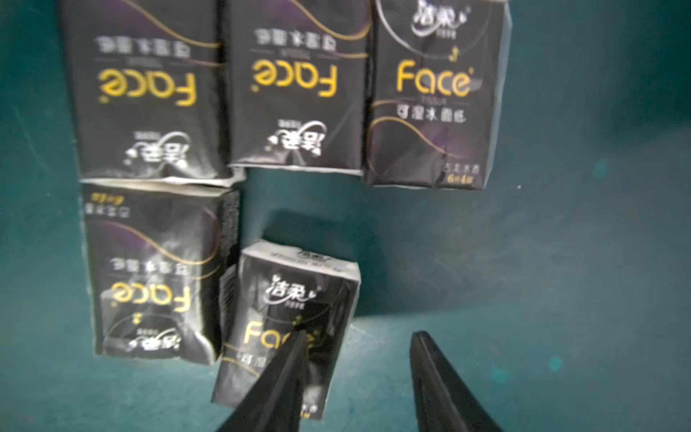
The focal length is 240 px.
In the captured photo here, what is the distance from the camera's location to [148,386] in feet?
0.394

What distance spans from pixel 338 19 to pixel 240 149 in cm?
5.3

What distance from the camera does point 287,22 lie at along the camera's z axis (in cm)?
7.9

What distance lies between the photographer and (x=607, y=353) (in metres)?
0.142

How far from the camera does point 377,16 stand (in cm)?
8.2

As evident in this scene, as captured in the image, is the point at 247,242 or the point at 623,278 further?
the point at 623,278

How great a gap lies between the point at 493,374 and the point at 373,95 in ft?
0.504

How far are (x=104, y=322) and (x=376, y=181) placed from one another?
0.371 ft

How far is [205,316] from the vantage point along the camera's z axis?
0.300 ft

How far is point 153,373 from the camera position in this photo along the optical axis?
11.9 cm

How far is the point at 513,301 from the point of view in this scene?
131mm

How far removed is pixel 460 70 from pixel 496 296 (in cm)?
10.7

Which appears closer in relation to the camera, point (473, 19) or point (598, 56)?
point (473, 19)

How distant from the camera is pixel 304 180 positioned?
11.0 cm

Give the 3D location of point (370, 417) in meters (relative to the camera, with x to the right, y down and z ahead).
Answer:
(0.013, 0.106, 0.135)

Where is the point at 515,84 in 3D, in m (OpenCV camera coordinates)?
(0.079, -0.057, 0.114)

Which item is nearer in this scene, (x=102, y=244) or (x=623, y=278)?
(x=102, y=244)
